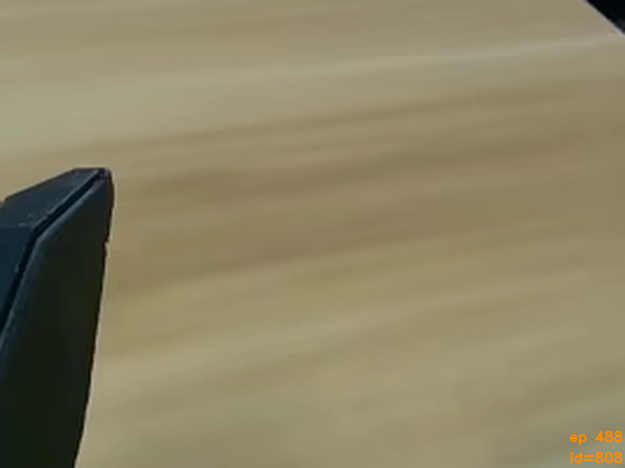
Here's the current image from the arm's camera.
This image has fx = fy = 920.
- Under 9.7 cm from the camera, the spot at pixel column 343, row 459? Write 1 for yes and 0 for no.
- 0
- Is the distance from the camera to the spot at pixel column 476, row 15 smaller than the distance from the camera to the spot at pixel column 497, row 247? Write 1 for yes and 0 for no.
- 0
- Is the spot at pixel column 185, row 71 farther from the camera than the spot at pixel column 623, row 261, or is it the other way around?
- Comparing the spot at pixel column 185, row 71 with the spot at pixel column 623, row 261, the object at greater depth is the spot at pixel column 185, row 71.
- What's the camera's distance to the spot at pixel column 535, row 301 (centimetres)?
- From the lens, the spot at pixel column 535, row 301 is about 23.0 cm away.
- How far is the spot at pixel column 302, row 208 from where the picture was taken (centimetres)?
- The z-distance from the camera to the spot at pixel column 302, row 208 is 24.7 cm.
